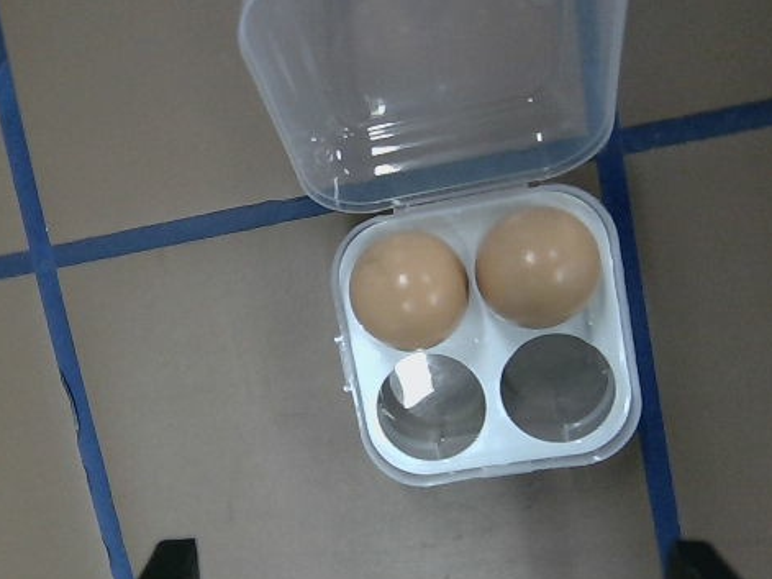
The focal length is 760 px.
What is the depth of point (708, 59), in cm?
27.8
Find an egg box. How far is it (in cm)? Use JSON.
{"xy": [433, 58], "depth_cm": 29.0}
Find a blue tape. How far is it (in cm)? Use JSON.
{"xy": [43, 261], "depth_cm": 32.7}
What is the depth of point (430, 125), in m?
0.295
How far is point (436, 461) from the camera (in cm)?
28.2
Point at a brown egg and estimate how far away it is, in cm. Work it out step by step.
Position in the image: (407, 279)
Endpoints: (367, 248), (451, 332)
Span in the image = √((451 − 367)² + (332 − 248)²) = 119 px
Real span ≈ 3.9 cm
Distance from the camera = focal length × real span / span in the image = 760 × 3.9 / 119 = 24.9 cm
